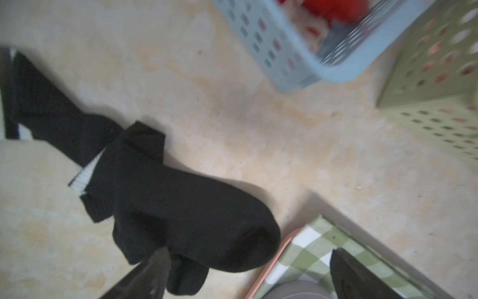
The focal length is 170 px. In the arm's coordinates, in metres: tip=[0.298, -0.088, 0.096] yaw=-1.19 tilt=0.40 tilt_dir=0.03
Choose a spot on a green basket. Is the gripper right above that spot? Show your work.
Green basket: pixel (430, 94)
Going straight down, the gripper lands at: (234, 203)
Offset right in the image: about 0.150 m
Offset up in the image: about 0.093 m
Image right, in the arm's axes = (cos(yaw), sin(yaw)) = (cos(-1.19), sin(-1.19)) = (0.372, -0.928)
Image up, in the arm's axes = (-sin(yaw), cos(yaw)) = (0.928, 0.372)
Move = offset right * image right + offset up * image up = 0.150 * (0.372, -0.928) + 0.093 * (0.928, 0.372) = (0.142, -0.105) m
New position = tip + move = (0.298, -0.088) + (0.142, -0.105) = (0.440, -0.193) m
Distance to move = sqrt(0.142^2 + (-0.105)^2) = 0.177 m
Lined up (within 0.02 m)? 0.177 >= 0.02, so no
